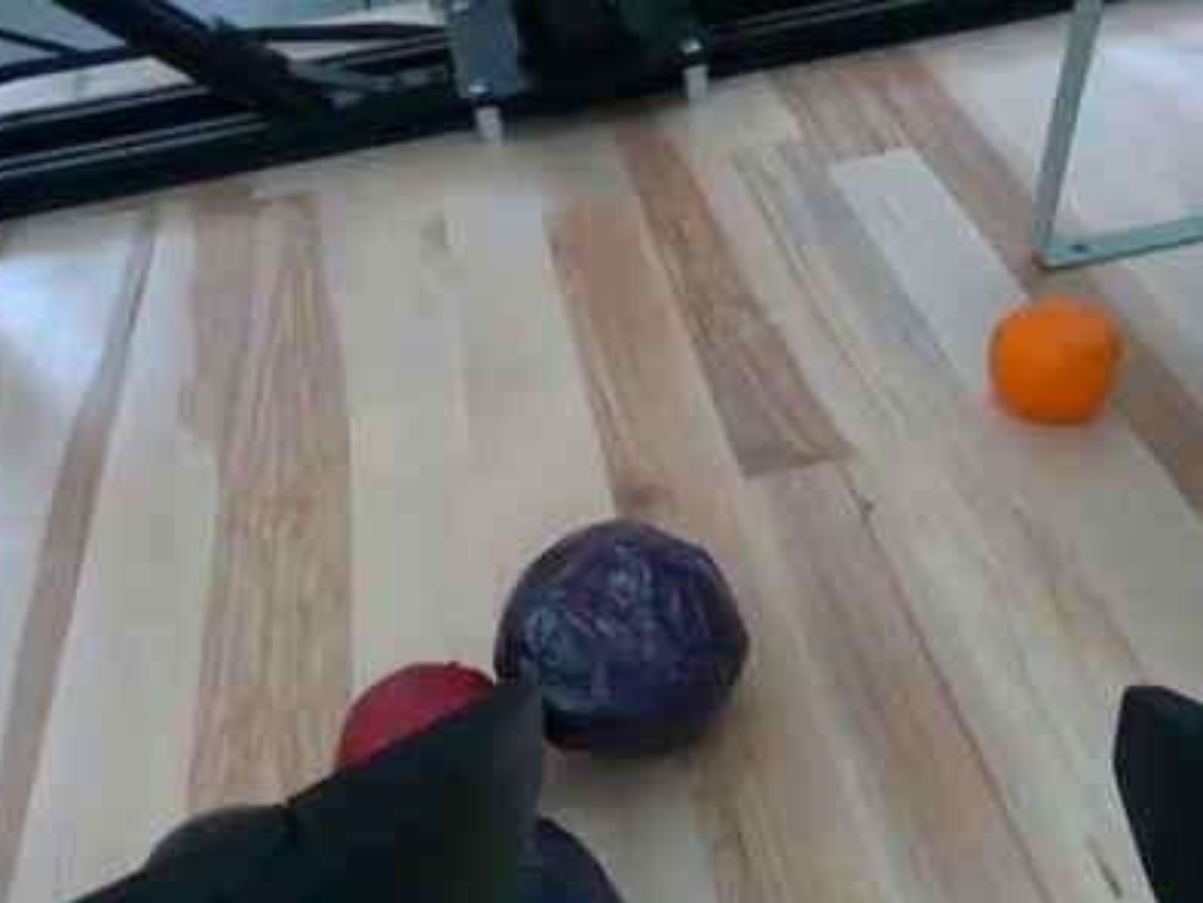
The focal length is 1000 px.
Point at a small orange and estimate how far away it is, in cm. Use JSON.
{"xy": [1054, 341], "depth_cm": 32.5}
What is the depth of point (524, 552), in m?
0.319
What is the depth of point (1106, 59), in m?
0.504
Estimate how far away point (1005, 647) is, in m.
0.283
